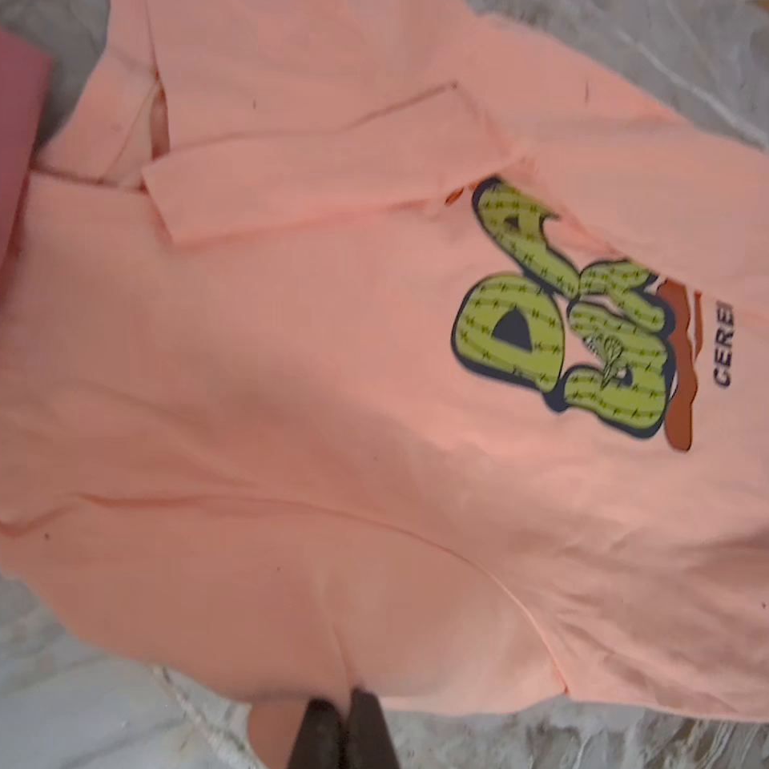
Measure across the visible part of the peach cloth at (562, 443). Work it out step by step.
Actual size ≈ 37.2 cm
Opposite edges: (548, 695), (584, 58)
Apparent size = √((584 - 548)² + (695 - 58)²) = 638 px
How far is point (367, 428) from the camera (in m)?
0.281
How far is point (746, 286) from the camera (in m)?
0.374
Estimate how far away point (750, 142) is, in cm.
40.3
